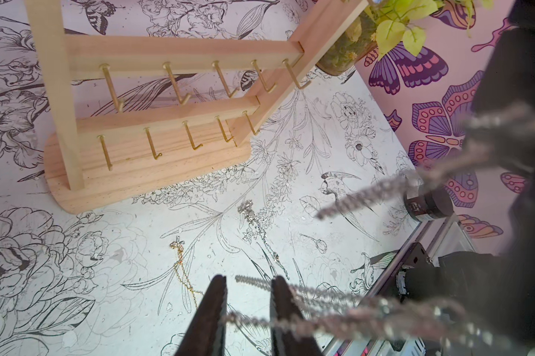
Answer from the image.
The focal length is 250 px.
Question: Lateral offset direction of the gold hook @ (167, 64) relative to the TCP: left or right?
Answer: Left.

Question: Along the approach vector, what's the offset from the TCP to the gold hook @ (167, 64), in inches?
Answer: 4.7 inches.

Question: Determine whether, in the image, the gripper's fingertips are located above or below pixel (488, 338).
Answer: Above.

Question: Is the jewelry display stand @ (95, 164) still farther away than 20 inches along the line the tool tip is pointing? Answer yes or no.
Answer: No.

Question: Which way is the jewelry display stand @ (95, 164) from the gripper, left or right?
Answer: Left.

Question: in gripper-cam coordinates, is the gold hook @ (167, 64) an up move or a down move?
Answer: Up.

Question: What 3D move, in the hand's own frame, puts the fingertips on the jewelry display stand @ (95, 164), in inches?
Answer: Left by 6.7 inches, down by 2.0 inches, forward by 7.0 inches.

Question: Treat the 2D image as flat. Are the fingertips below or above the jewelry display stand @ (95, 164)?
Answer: Below.

